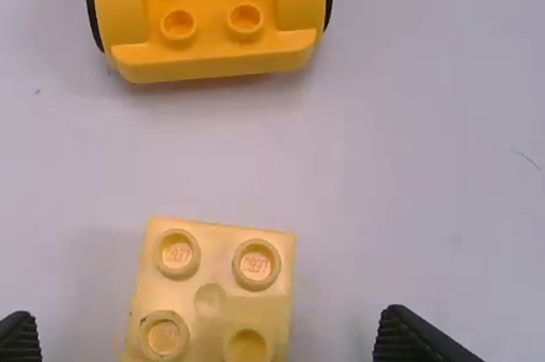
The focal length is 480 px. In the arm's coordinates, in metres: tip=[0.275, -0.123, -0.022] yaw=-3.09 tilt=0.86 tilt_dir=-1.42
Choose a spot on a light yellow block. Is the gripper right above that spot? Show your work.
Light yellow block: pixel (208, 335)
Going straight down, the gripper lands at: (209, 335)
Offset right in the image ~ 0.000 m
Offset up in the image ~ -0.001 m
Image right, in the arm's axes = (cos(yaw), sin(yaw)) = (cos(-3.09), sin(-3.09)) = (-0.999, -0.052)
Image up, in the arm's axes = (-sin(yaw), cos(yaw)) = (0.052, -0.999)
Move = offset right * image right + offset up * image up = 0.000 * (-0.999, -0.052) + (-0.001) * (0.052, -0.999) = (0.000, 0.001) m
New position = tip + move = (0.275, -0.123) + (0.000, 0.001) = (0.275, -0.122) m
Length of the move = sqrt(0.000**2 + 0.001**2) = 0.001 m
Lined up (within 0.02 m)? 0.001 < 0.02, so yes
